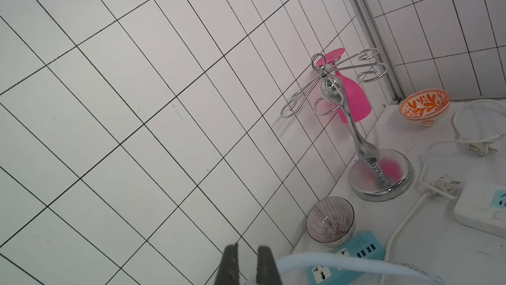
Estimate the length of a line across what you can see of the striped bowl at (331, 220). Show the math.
Actual span: about 10.6 cm
Opposite edges: (306, 222), (353, 222)
Span in the image = 353 - 306 = 47 px
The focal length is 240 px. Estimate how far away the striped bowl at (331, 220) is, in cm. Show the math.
Depth = focal length * actual span / span in the image = 240 * 10.6 / 47 = 54.1 cm
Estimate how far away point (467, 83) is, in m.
0.677
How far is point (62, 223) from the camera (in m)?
0.387
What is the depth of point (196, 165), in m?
0.503
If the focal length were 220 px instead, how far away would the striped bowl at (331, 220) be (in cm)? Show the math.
Depth = focal length * actual span / span in the image = 220 * 10.6 / 47 = 49.6 cm
